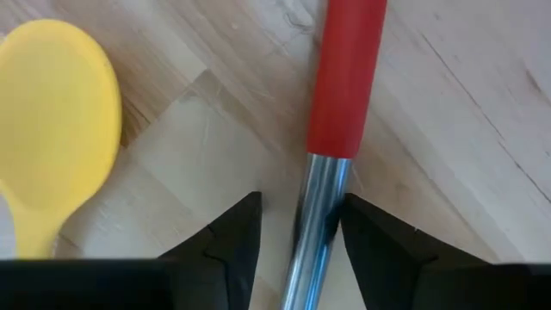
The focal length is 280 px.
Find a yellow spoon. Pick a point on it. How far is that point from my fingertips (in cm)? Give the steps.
Where the fingertips would meet: at (303, 204), depth ≈ 10.9 cm
Yellow spoon: at (60, 97), depth ≈ 9.0 cm
Ahead = object depth − fingertip depth = 9.0 − 10.9 = -1.9 cm
Right of the fingertips ≈ -8.0 cm
Down from the fingertips ≈ -3.7 cm
Straight-line distance = √(ahead² + right² + down²) = √((-1.9)² + (-8.0)² + (-3.7)²) = 9.0 cm
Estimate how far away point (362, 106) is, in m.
0.089
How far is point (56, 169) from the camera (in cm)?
9.4
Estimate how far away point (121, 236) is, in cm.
11.2
